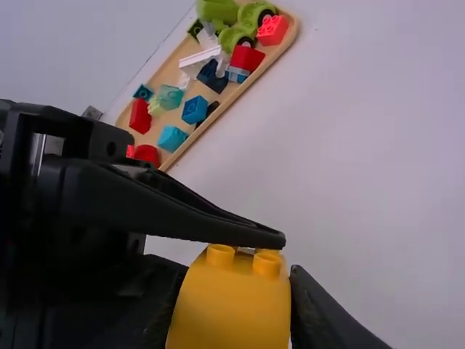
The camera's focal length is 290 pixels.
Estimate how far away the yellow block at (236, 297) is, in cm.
8.5
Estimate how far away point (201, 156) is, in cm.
40.0
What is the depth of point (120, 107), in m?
0.695
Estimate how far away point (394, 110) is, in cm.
24.9
